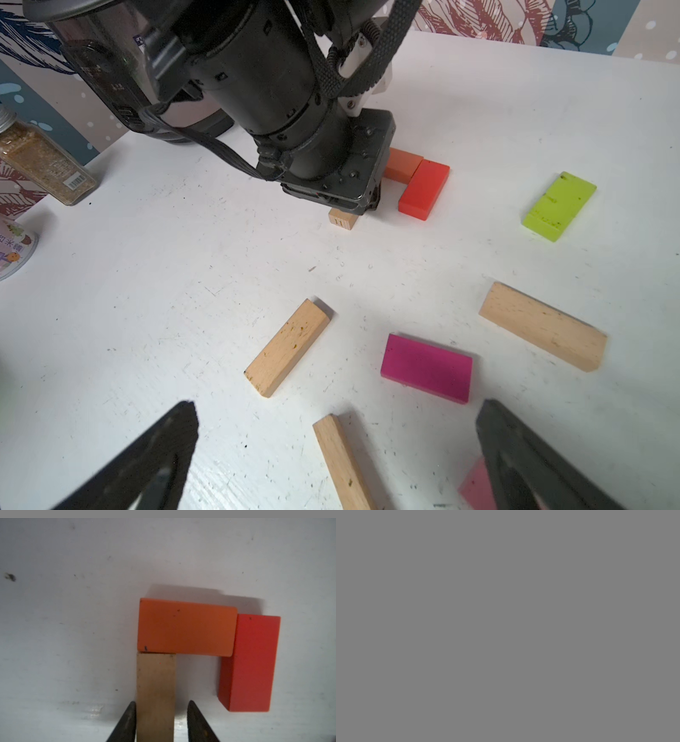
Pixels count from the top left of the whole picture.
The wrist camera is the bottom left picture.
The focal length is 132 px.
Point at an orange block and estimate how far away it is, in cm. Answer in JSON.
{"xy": [186, 627], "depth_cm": 7.8}
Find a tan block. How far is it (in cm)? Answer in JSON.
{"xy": [155, 690], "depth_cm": 8.2}
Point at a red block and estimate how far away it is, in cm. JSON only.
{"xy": [249, 663], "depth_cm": 8.3}
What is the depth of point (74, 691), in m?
0.09
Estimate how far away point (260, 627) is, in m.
0.08
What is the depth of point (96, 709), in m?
0.10
